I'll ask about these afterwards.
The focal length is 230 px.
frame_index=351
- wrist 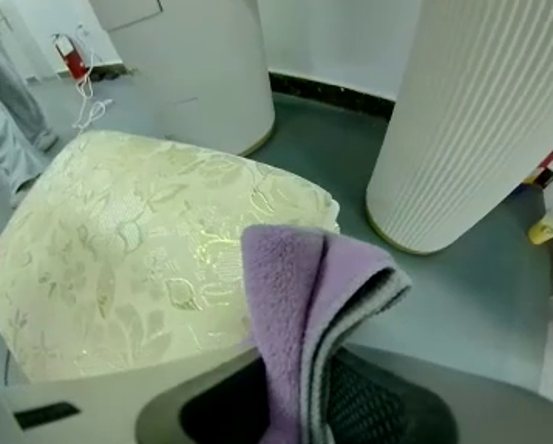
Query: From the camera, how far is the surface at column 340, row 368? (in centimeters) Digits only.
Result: 7.8
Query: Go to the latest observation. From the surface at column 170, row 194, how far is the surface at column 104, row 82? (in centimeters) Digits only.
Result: 193.8
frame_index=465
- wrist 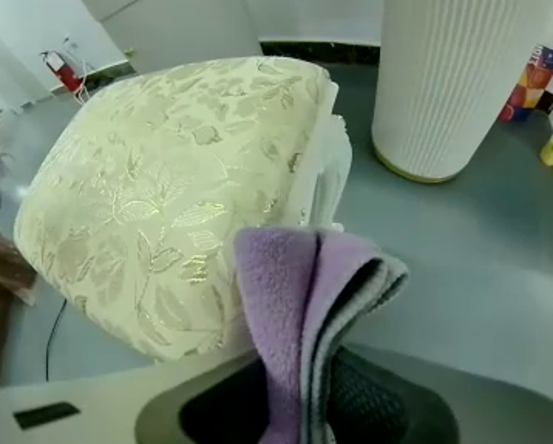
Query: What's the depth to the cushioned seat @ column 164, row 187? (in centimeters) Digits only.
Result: 13.4
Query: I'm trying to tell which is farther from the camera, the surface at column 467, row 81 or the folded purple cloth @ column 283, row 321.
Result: surface at column 467, row 81
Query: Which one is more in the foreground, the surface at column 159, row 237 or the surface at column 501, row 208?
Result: surface at column 159, row 237
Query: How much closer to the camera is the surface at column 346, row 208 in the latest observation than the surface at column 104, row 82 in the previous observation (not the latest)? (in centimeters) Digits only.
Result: 79.1
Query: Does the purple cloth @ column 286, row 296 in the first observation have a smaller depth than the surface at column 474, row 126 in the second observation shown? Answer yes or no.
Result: Yes
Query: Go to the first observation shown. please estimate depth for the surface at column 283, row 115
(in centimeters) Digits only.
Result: 86.6
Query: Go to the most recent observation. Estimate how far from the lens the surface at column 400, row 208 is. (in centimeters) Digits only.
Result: 52.6
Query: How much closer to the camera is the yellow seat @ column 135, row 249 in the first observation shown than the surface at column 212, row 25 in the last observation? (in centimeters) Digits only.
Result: 33.1
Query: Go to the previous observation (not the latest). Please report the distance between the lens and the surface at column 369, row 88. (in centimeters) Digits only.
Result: 73.1
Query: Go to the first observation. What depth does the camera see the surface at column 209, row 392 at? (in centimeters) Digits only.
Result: 6.1
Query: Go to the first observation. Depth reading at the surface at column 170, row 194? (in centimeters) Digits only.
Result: 16.5
